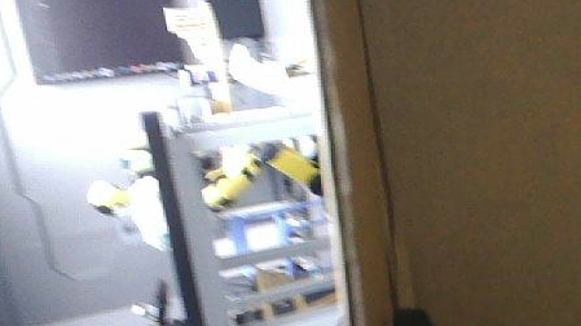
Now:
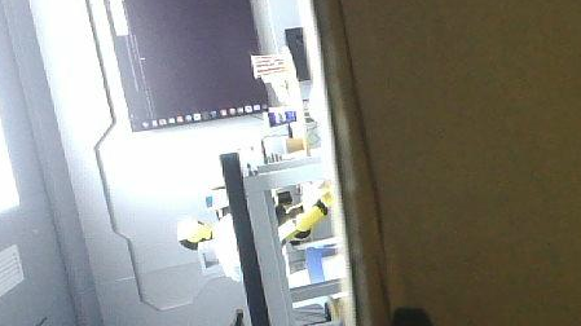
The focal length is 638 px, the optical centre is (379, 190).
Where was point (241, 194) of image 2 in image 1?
[163, 157]
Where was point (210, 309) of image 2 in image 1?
[128, 278]
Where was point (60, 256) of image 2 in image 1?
out of view
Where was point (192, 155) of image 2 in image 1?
[103, 114]
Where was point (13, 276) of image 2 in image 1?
out of view
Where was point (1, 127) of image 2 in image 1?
out of view
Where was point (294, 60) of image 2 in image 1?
[212, 14]
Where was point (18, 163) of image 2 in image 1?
out of view
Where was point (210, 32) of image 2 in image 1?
out of view
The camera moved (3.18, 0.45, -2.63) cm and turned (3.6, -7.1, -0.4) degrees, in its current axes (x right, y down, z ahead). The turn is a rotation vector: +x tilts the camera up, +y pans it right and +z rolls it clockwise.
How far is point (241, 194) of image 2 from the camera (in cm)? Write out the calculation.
Match in image 1: (163, 157)
Lens distortion: small
Corrected for the turn = (163, 157) rotated by (-3.6, 7.1, 0.4) degrees = (248, 196)
Shift in x = 248 − 241 = 7 px, too small to triangulate
Estimated depth ≈ 186.1 cm
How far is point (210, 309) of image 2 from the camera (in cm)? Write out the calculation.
Match in image 1: (128, 278)
Lens distortion: small
Corrected for the turn = (128, 278) rotated by (-3.6, 7.1, 0.4) degrees = (213, 314)
Shift in y = 314 − 309 = 5 px, too small to triangulate
Estimated depth ≈ 484.7 cm
